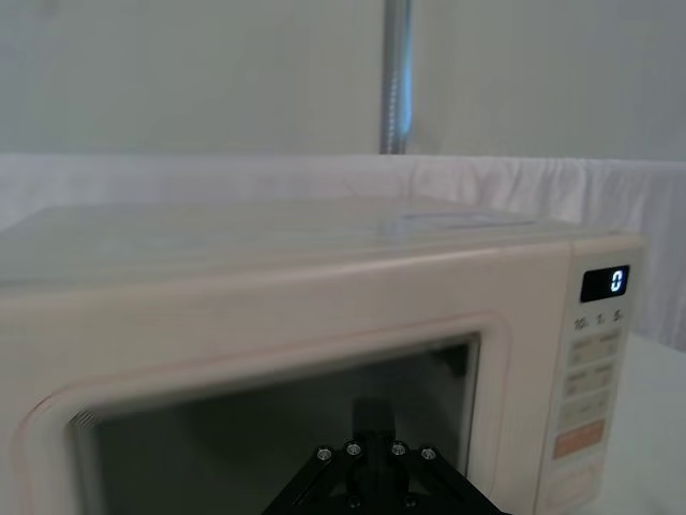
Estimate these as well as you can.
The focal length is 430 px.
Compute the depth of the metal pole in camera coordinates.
Roughly 83.1 centimetres
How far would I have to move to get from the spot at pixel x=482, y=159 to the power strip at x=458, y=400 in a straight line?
No power strip in view, so I can't say.
